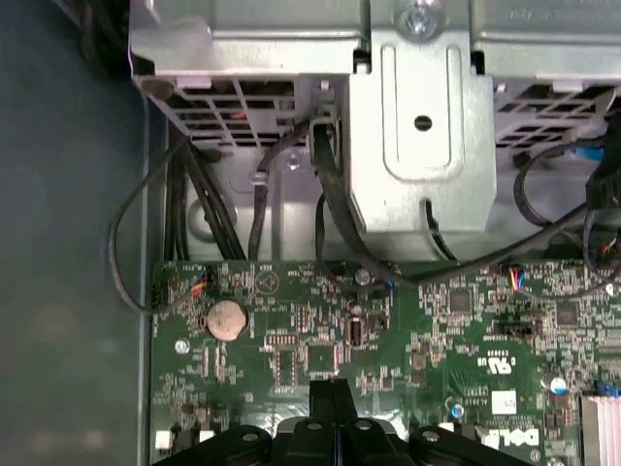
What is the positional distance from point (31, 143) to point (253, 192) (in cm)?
11.8

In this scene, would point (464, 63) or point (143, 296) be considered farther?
point (143, 296)

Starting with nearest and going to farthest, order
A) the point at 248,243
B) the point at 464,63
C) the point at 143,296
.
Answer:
the point at 464,63 < the point at 143,296 < the point at 248,243

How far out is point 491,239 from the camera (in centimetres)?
21.9

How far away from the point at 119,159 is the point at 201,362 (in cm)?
10.8

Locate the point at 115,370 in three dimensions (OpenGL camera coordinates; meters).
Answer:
(-0.085, -0.059, -0.168)

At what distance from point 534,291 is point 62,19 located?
9.54 inches

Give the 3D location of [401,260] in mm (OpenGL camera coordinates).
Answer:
(51, -13, -212)

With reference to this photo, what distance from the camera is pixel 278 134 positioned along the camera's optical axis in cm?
19.2

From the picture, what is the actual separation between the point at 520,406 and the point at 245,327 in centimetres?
15.1

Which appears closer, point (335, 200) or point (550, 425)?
point (335, 200)

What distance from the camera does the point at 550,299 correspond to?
0.203 meters

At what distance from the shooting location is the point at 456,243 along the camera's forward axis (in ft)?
0.713

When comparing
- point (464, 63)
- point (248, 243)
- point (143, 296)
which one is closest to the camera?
point (464, 63)

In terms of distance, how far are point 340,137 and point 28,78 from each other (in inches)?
3.99

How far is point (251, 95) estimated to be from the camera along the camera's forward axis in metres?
0.147

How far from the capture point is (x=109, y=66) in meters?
0.150

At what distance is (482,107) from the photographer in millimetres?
127

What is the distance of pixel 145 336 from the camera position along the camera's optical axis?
19.6 centimetres

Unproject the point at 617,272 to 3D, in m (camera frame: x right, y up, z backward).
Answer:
(0.154, -0.018, -0.190)

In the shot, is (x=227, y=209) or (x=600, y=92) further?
(x=227, y=209)

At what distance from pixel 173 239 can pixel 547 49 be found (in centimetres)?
19.2

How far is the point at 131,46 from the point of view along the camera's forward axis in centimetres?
12.6
